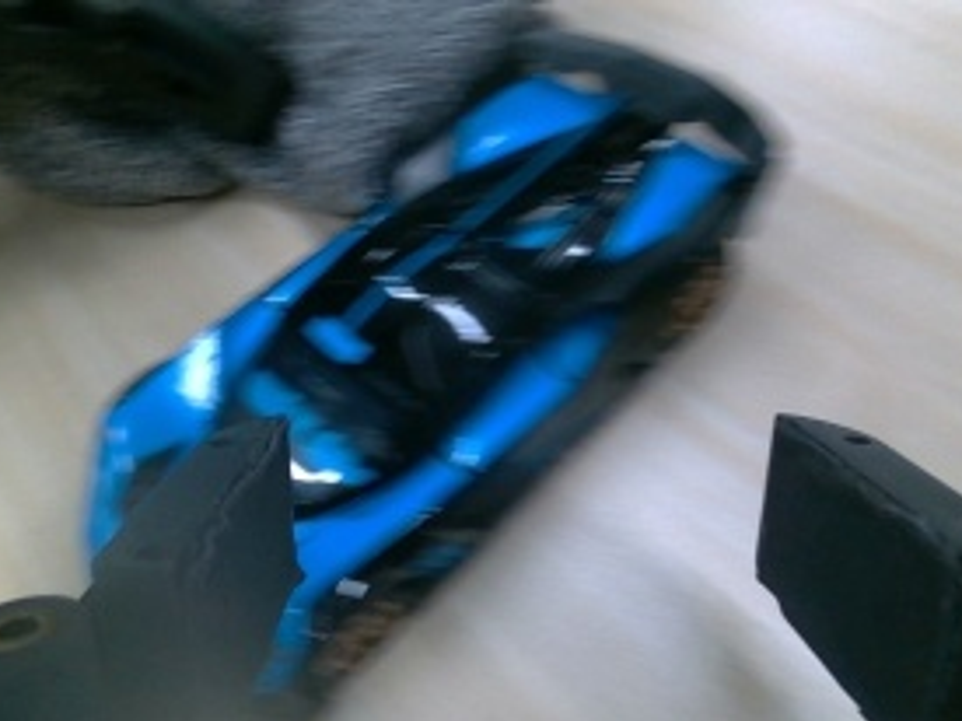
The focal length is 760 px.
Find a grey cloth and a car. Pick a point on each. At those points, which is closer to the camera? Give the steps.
Grey cloth: pixel (386, 61), depth ≈ 17.6 cm
Car: pixel (453, 341), depth ≈ 13.2 cm
Depths: 13.2 < 17.6
Answer: car
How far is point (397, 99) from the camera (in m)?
0.17
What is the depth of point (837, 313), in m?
0.15
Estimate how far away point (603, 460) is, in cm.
14.6
